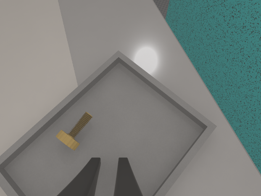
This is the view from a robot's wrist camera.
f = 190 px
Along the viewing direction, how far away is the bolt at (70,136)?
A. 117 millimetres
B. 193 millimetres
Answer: A. 117 millimetres
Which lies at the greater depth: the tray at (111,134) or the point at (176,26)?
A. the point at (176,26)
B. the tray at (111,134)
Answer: A. the point at (176,26)
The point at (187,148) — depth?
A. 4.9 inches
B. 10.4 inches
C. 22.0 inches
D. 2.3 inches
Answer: A. 4.9 inches
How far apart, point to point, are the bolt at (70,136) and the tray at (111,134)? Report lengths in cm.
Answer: 2.6 centimetres.
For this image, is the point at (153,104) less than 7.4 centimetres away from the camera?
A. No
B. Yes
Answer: A. No
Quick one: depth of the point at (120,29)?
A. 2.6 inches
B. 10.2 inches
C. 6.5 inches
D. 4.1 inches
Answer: C. 6.5 inches
